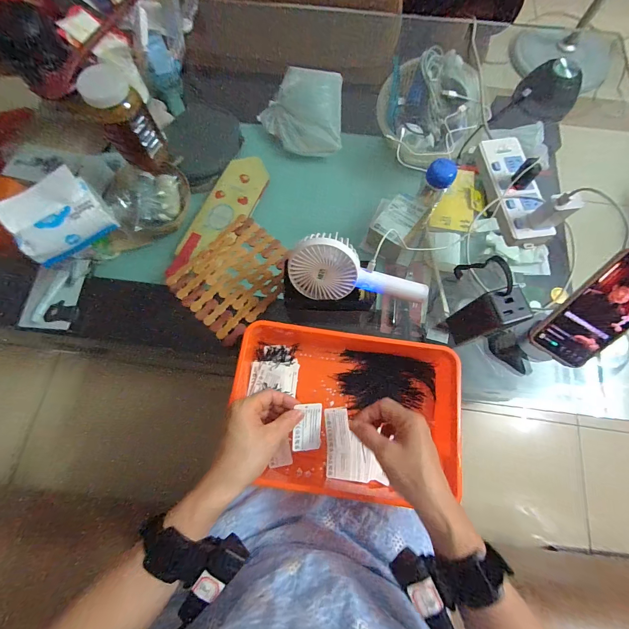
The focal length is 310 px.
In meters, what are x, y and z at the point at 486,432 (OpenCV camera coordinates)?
(0.665, 0.457, 1.213)

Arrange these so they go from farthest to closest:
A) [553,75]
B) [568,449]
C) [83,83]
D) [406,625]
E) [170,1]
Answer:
[568,449] → [553,75] → [170,1] → [83,83] → [406,625]

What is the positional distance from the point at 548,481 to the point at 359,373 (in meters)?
0.951

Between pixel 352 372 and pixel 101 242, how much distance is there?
2.112ft

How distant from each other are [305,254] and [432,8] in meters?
1.262

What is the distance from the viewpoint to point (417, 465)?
300 millimetres

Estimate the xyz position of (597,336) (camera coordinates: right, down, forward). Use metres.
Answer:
(0.393, 0.030, 0.435)

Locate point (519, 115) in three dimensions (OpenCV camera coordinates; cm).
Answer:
(53.1, -51.5, 80.9)

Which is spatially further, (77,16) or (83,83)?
(77,16)

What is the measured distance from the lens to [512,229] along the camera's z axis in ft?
1.822

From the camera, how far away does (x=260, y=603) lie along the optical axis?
0.895ft

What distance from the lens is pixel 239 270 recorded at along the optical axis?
21.80 inches

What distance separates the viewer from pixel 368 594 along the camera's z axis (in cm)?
34.2

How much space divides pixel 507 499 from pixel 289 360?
1.128m

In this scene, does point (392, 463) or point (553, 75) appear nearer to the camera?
point (392, 463)

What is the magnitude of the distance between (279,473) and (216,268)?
0.351 m

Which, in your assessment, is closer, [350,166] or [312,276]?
[312,276]

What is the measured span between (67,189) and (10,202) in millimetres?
89

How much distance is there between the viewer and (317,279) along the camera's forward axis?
459mm

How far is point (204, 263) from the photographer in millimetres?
555

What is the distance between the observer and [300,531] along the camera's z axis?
16.41 inches

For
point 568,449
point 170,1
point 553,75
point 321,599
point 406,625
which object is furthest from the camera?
point 568,449

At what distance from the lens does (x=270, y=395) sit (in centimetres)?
36.7
